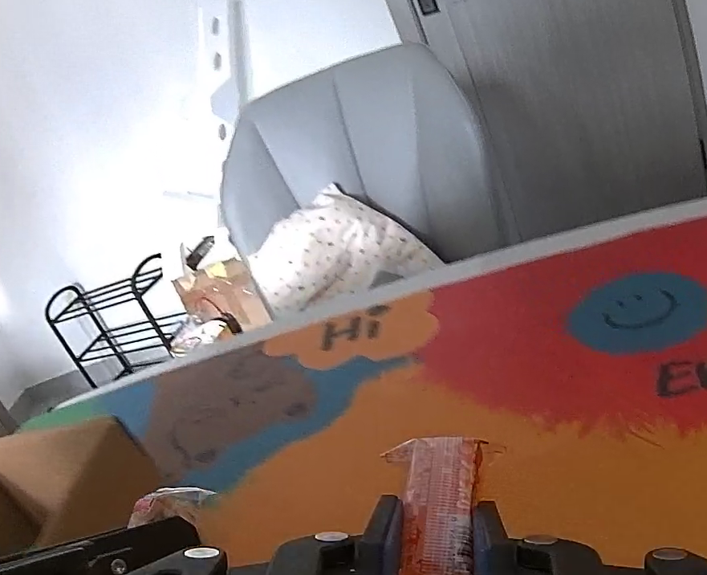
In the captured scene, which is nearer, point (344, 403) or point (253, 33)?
point (344, 403)

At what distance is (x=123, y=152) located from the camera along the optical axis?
2093 millimetres

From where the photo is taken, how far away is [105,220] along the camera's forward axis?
2.25 meters

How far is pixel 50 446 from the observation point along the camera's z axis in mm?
307

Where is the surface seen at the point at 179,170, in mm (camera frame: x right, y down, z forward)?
(-636, -431, 2093)

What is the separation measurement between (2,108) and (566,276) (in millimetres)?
2436

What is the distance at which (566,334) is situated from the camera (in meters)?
0.36

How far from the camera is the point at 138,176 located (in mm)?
2134

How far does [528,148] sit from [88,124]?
1591 millimetres

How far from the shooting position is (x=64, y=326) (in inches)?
97.72

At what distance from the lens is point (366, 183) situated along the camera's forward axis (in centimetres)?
107.8

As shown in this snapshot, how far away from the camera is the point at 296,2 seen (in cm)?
176.4

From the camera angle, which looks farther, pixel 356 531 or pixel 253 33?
pixel 253 33

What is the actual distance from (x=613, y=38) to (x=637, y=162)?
0.43 metres

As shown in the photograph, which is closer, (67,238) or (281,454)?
(281,454)

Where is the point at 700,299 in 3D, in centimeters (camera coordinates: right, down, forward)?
(21.9, 0.3, 33.6)

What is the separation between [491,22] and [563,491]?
1741 mm

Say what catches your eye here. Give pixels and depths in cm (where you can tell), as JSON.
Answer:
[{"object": "orange-red clear snack packet", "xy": [443, 505]}, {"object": "box", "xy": [48, 489]}, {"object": "table", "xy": [626, 481], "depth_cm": 24.7}]
